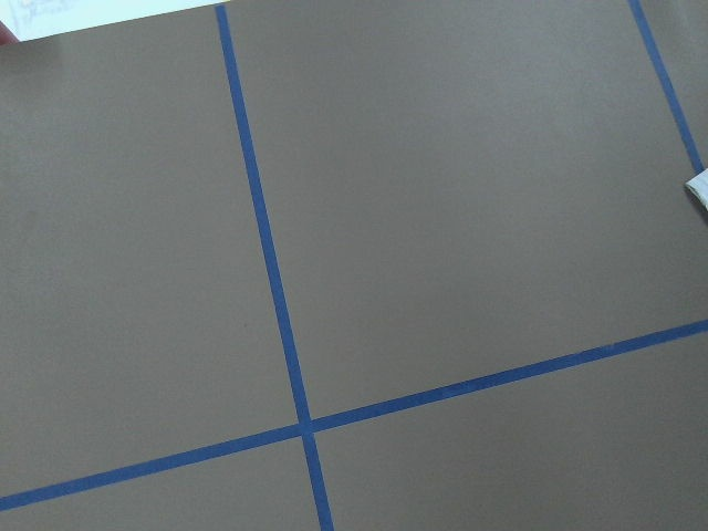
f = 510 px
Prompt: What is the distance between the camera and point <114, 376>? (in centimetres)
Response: 42.4 centimetres

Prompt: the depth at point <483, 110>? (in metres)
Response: 0.483 metres

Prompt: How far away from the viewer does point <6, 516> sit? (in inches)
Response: 15.7 inches

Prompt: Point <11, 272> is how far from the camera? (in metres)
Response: 0.437 metres

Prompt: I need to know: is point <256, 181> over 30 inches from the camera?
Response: No

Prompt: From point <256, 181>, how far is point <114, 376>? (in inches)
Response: 8.0 inches

